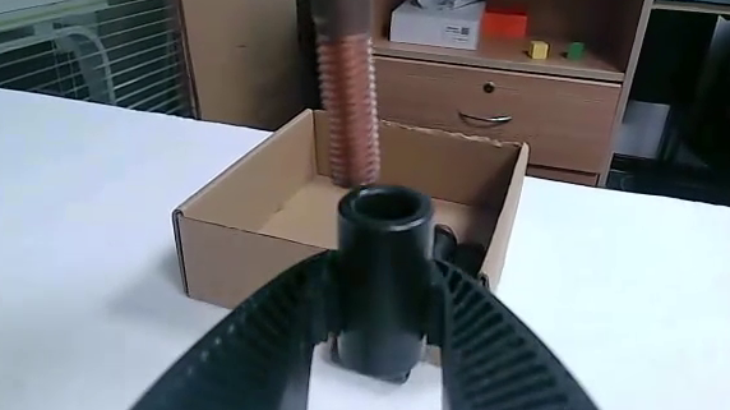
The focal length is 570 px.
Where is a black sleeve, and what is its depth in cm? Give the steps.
Position in the image: (384, 276)
Endpoints: (379, 379), (390, 185)
Apparent size = sqrt((390 - 379)^2 + (379 - 185)^2) = 194 px
True size ≈ 4.6 cm
Depth = focal length * true size / apparent size = 570 * 4.6 / 194 = 13.5 cm
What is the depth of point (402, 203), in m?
0.14
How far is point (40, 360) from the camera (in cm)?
29.6
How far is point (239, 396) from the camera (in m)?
0.09
